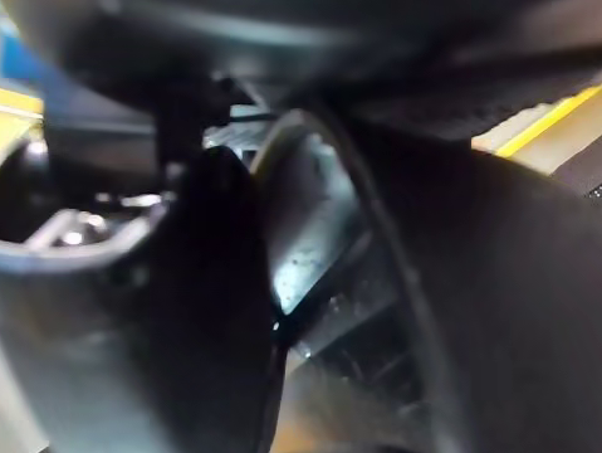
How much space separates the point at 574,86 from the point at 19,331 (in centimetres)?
8.2

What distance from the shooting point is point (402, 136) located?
0.055 meters

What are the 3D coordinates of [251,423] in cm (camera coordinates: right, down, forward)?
(-0.8, 3.1, 6.1)

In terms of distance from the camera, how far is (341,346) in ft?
0.198

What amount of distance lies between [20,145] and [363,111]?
0.045m

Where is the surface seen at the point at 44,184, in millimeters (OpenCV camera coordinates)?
(-29, -5, 45)

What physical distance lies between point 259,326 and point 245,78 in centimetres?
3.9

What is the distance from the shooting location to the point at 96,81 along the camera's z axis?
54 millimetres

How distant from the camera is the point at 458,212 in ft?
0.139

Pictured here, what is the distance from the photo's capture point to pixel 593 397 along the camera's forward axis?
0.030 meters

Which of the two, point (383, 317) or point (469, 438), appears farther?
point (383, 317)

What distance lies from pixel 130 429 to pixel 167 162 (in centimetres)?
3.3

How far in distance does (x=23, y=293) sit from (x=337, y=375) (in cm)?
4.3

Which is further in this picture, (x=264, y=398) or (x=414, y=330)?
(x=264, y=398)

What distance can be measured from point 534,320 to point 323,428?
4.0 cm

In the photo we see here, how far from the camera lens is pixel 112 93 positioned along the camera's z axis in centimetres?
5.0

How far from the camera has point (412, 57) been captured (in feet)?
0.169

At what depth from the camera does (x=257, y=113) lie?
61 millimetres

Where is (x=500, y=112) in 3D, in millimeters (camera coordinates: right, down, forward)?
(34, -19, 62)

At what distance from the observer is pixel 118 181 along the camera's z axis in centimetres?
4.6
